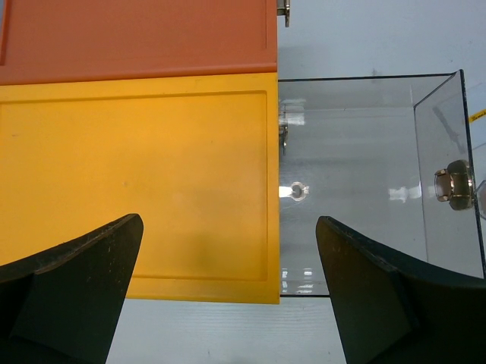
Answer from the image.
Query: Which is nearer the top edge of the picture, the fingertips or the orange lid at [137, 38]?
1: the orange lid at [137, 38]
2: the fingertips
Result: 1
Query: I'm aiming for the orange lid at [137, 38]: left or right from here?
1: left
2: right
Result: 1
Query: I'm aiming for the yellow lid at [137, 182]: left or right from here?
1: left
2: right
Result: 1
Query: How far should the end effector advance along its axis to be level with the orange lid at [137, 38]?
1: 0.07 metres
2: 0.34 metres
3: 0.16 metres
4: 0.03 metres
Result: 3
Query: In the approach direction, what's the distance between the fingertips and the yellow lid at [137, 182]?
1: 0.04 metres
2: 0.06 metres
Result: 2
